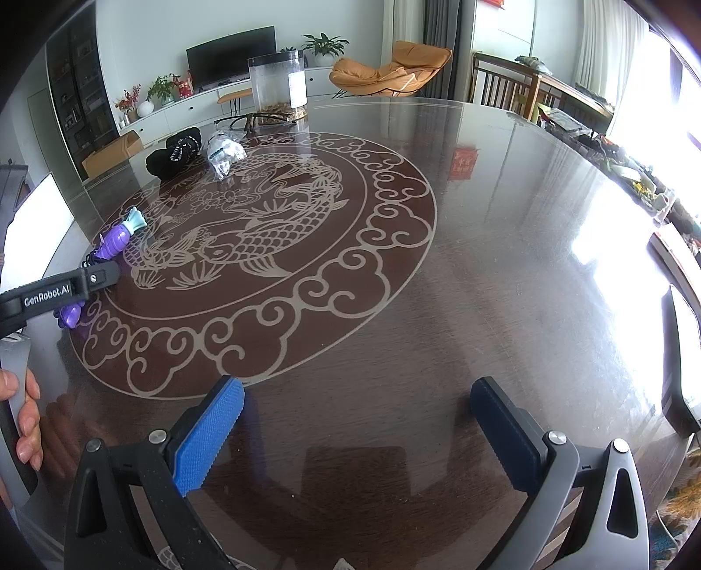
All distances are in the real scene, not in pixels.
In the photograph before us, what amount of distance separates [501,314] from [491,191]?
0.470 feet

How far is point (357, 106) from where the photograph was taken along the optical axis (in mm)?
387

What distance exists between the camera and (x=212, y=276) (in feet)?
0.51

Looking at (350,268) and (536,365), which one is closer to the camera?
(536,365)

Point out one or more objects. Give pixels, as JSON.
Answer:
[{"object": "tall clear jar", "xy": [277, 81]}, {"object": "clear plastic bag", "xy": [223, 151]}]

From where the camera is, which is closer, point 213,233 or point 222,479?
point 222,479

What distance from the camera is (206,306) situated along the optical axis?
14.2 cm

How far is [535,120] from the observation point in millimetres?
1384

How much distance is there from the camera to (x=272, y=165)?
0.794 feet

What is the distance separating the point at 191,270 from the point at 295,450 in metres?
0.14

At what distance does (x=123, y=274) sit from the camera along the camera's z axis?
0.16m

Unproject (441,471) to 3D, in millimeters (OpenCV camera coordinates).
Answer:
(37, 72, 93)

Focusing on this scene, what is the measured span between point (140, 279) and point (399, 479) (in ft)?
0.69

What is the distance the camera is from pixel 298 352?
12.7 cm

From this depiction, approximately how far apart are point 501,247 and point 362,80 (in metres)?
1.93

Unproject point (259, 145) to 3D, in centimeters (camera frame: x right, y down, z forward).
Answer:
(-11.9, -19.3, 28.1)

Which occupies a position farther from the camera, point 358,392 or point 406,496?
point 358,392

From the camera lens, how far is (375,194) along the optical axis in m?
0.20
